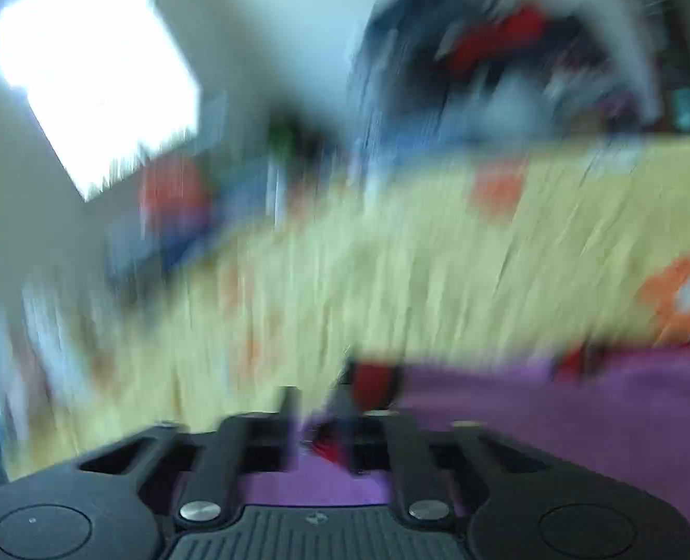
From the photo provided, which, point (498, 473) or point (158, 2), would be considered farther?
point (158, 2)

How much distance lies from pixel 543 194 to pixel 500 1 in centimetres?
147.9

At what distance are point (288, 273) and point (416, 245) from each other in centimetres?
17.7

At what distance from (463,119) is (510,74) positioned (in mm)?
1006

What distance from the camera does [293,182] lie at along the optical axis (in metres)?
0.87

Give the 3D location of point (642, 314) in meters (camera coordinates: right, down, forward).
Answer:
(0.224, 0.021, 0.228)

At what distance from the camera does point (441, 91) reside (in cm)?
168.3

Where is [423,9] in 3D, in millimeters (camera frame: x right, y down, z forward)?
(404, -1329, 1548)

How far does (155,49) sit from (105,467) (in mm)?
2856

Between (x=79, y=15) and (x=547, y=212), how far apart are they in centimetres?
281.5

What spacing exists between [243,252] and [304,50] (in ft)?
8.09

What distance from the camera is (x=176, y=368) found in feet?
1.44

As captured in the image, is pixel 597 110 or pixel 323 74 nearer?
pixel 597 110

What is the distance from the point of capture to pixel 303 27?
236.4 centimetres

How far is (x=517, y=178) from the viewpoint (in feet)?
1.60

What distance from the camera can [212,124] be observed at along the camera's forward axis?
2.27m

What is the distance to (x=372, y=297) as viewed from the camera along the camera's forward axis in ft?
1.31

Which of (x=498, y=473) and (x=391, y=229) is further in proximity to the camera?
(x=391, y=229)

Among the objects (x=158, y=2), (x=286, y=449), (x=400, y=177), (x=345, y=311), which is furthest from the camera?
(x=158, y=2)

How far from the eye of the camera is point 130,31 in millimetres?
1927

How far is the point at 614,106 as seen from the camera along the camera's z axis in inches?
54.58

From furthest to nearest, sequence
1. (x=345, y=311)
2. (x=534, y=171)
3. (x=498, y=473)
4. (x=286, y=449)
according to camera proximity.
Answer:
(x=534, y=171) → (x=345, y=311) → (x=286, y=449) → (x=498, y=473)

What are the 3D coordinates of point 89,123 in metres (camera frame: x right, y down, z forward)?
(-1.476, -0.960, 1.802)
